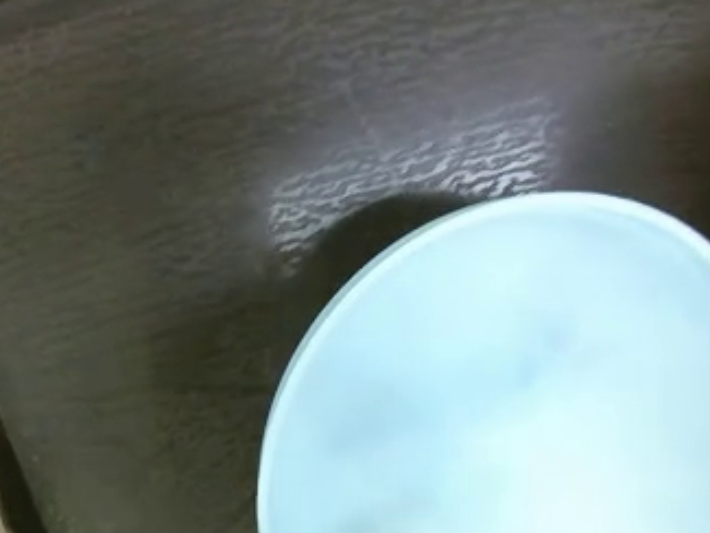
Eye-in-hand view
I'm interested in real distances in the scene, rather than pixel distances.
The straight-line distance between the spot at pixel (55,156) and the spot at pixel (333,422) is 90 mm.
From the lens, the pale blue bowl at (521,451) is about 189 mm away.
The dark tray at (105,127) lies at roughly 177 mm from the camera.
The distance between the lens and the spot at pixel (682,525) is 186 mm.
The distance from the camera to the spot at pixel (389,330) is 179 mm.
